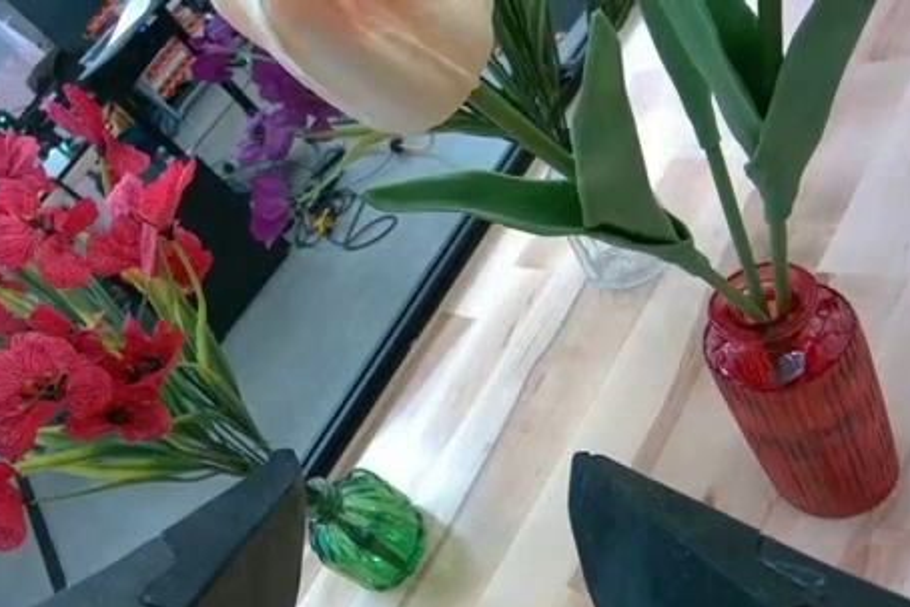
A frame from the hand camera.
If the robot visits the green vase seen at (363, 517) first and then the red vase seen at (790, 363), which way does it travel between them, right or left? right
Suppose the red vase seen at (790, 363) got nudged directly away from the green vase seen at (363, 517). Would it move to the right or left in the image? right
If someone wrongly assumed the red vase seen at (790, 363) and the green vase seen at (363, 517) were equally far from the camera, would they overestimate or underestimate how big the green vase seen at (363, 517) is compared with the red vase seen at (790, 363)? underestimate
